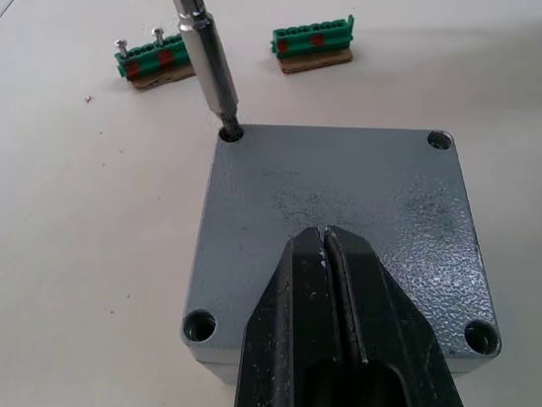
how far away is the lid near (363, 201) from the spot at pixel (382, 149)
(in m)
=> 0.019 m or so.
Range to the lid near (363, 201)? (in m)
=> The lid near (363, 201) sits about 0.106 m away.
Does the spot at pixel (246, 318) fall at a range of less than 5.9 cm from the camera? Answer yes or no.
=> No
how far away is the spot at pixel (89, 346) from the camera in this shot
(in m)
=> Roughly 0.133 m.
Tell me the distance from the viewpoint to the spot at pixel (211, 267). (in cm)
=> Maybe 9.6 cm.
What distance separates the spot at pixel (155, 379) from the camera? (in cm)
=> 12.5 cm, roughly.
